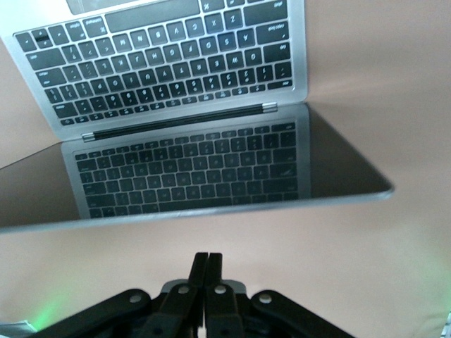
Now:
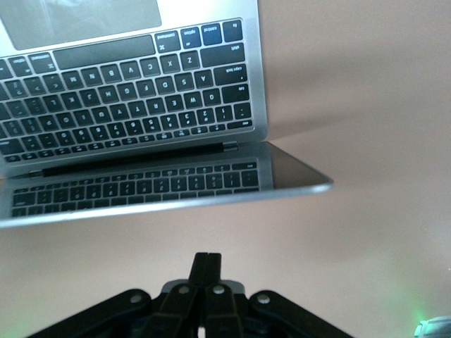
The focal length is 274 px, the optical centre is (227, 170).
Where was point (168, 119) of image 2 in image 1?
[210, 80]
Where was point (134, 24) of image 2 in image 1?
out of view
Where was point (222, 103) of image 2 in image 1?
[263, 63]
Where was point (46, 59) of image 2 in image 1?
[99, 23]
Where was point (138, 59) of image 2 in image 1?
[183, 19]
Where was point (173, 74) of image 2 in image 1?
[216, 34]
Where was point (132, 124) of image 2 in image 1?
[176, 86]
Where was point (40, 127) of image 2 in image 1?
[92, 91]
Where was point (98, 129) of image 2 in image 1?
[144, 92]
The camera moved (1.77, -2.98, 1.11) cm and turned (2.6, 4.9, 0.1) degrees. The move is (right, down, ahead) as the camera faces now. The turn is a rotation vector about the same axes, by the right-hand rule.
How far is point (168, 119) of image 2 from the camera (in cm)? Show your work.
Match in image 1: (210, 80)
Lens distortion: small
With the camera's turn undone = (210, 80) rotated by (-2.6, -4.9, -0.1) degrees = (187, 93)
Shift in y = 93 - 119 = -26 px
Pixels from centre = 93 - 170 = -77 px
Depth = (focal length · move down - pixels from centre · move ahead) / shift = (274 · (-2.98) - (-77) · 1.11) / (-26) = (-816.52 - (-85.47)) / (-26) = -731.05 / (-26) = 28.1 cm
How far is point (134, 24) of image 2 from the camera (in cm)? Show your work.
Match in image 1: out of view, so can't triangulate
Depth ≈ 23.6 cm
